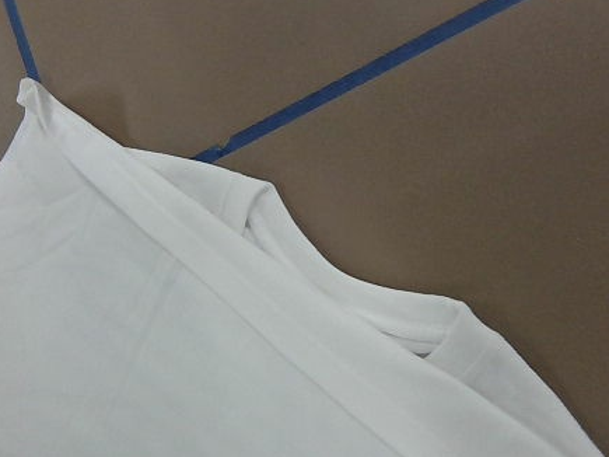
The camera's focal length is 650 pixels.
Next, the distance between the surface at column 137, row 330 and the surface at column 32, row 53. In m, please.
Approximately 0.231 m
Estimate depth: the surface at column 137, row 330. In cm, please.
Approximately 45.5 cm
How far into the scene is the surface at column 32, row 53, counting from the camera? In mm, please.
Approximately 499 mm
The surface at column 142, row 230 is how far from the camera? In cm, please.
Approximately 45.6 cm
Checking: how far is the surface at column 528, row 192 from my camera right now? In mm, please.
Approximately 361 mm
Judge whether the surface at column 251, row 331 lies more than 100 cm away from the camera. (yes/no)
No
